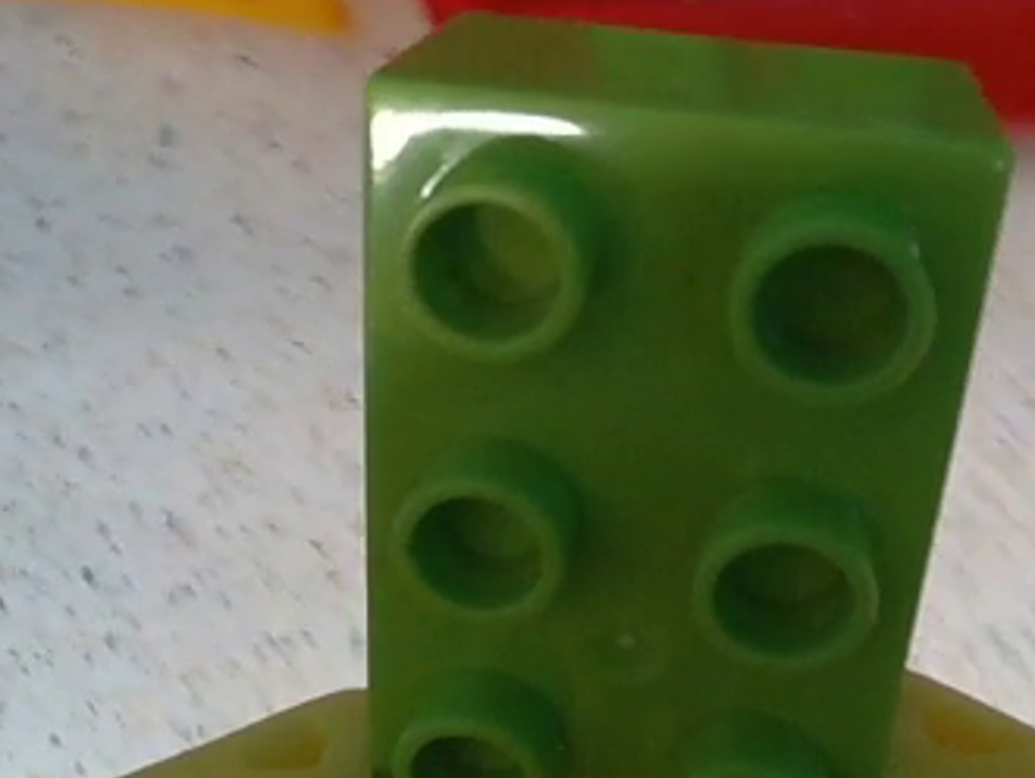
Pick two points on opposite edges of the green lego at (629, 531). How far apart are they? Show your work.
Physical size ≈ 2.9 cm
Edges: (370, 506), (922, 561)
Apparent size = √((922 - 370)² + (561 - 506)²) = 555 px
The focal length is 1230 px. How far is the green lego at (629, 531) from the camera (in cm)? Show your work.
Distance = focal length × physical size / apparent size = 1230 × 2.9 / 555 = 6.4 cm
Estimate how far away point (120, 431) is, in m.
0.287
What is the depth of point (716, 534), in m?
0.061
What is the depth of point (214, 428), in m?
0.279
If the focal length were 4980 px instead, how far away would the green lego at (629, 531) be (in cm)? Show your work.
Distance = focal length × physical size / apparent size = 4980 × 2.9 / 555 = 26.0 cm
